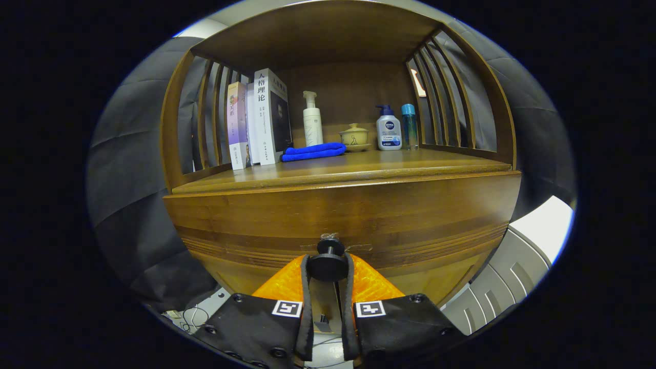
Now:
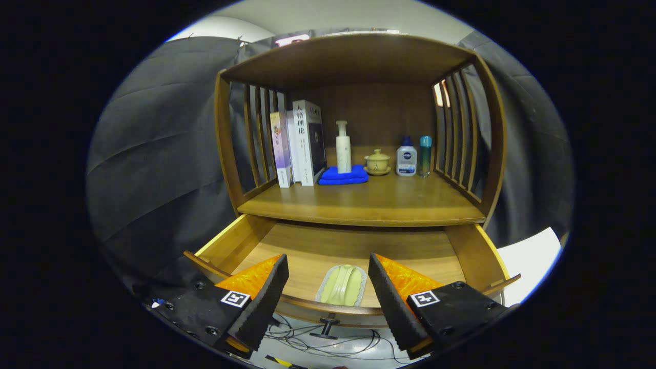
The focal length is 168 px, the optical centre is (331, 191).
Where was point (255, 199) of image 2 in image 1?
[199, 180]
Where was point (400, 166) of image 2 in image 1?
[382, 138]
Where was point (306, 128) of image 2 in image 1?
[268, 96]
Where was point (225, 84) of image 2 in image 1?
[193, 56]
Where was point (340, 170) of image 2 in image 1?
[309, 144]
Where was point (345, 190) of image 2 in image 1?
[316, 161]
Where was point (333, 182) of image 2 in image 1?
[300, 157]
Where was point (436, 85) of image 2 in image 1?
[411, 61]
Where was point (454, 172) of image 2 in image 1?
[448, 138]
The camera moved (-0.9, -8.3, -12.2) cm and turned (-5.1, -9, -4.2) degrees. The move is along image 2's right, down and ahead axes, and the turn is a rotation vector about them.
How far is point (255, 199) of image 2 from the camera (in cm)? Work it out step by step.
Match in image 1: (199, 180)
Lens distortion: too large to triangulate
Estimated depth: about 38.7 cm
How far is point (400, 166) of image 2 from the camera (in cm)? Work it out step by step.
Match in image 1: (382, 138)
Lens distortion: too large to triangulate
Estimated depth: about 46.9 cm
